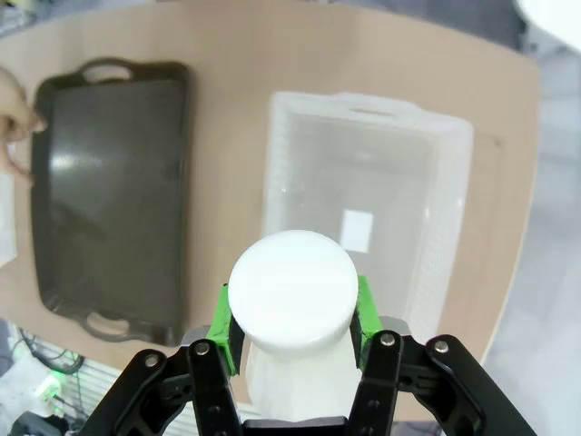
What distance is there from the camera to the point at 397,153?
1.297ft

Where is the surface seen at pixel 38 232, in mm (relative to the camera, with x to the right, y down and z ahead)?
(-411, 14, 426)

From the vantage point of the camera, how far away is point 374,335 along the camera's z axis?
0.105m

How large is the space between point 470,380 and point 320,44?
1.306 ft

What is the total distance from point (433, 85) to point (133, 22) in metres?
0.420

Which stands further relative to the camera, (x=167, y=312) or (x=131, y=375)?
(x=167, y=312)

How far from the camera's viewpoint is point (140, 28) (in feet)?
1.218

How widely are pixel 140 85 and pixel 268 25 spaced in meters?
0.187

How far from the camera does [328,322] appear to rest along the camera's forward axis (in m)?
0.118

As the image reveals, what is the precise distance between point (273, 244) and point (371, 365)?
0.062 metres

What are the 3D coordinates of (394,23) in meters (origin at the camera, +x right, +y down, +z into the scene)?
(0.133, -0.260, 0.358)

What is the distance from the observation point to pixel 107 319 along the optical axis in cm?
46.8

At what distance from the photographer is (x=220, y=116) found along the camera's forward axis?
0.400 m

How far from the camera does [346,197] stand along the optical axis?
410mm

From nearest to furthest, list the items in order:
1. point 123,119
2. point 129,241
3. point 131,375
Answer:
point 131,375 → point 123,119 → point 129,241

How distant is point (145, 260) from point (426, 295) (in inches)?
15.14

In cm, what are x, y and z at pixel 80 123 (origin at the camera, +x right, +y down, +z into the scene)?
(-31.0, -14.9, 40.2)

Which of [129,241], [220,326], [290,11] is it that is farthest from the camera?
[129,241]

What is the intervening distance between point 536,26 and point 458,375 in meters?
0.542

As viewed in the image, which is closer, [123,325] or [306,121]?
[306,121]

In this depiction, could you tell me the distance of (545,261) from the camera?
0.520 m

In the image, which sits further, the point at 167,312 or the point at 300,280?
the point at 167,312

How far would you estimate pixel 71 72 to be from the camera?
0.364 metres
